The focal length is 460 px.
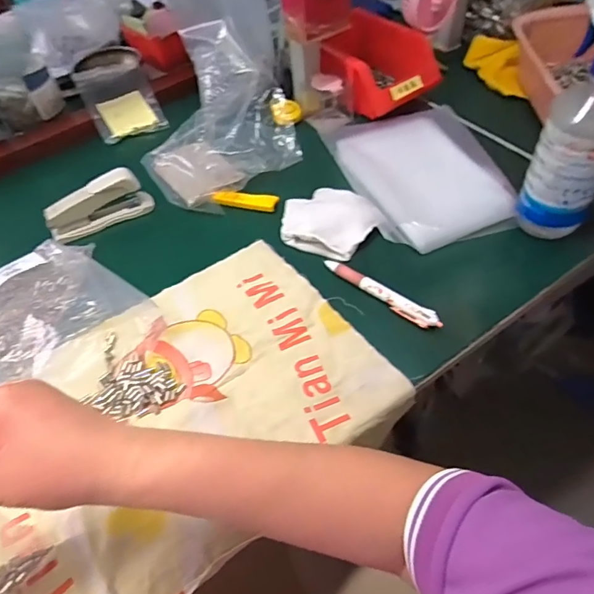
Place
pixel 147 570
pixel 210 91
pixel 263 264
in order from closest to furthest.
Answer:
pixel 147 570 < pixel 263 264 < pixel 210 91

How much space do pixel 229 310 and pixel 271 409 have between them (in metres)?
0.128

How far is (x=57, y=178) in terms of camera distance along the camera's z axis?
0.772 meters

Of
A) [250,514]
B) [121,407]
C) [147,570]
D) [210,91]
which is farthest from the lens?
[210,91]

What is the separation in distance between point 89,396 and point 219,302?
6.15 inches

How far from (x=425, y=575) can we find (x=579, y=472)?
3.889 ft

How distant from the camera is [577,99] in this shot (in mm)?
421

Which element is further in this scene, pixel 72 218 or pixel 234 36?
pixel 234 36

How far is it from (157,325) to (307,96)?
40.0 centimetres

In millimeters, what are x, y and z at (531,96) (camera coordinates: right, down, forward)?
(325, -275, 650)

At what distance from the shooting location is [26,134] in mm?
721

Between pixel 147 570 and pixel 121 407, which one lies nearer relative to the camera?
pixel 147 570

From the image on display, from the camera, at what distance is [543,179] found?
1.529 ft

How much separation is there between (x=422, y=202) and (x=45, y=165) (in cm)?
58.7

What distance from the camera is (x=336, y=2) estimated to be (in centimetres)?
57.8

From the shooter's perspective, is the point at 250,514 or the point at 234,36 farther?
the point at 234,36

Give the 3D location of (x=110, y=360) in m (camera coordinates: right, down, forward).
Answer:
(-0.186, 0.065, 0.458)

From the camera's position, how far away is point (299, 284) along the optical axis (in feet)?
1.636

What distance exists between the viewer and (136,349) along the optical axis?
0.462m

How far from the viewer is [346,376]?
421 millimetres

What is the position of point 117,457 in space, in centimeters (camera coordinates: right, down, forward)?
(-9.9, 8.9, 24.9)

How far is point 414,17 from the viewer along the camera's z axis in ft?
2.191

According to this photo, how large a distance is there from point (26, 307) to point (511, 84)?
735 mm
